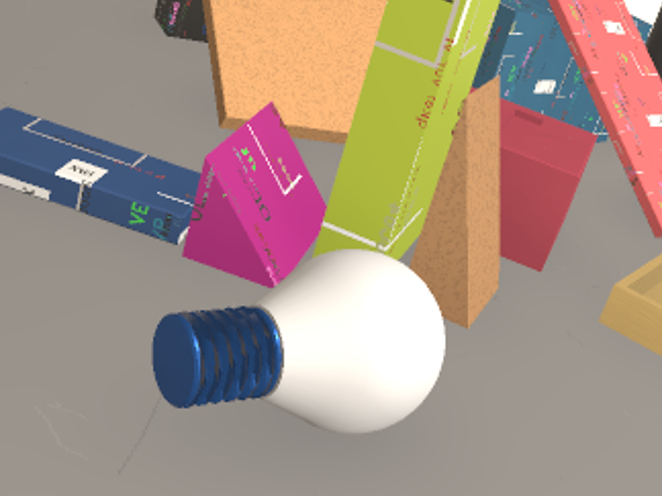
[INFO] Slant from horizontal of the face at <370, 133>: 90°
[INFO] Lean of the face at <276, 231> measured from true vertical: 43°
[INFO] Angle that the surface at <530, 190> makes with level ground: 90°
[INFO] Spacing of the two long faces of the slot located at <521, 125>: 14mm
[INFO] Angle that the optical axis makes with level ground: 25°
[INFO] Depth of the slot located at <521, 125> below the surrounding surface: 3mm
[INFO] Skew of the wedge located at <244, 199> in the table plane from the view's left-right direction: 75°
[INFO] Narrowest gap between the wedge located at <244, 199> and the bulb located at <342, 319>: 51mm
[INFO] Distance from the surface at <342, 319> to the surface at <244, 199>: 114mm
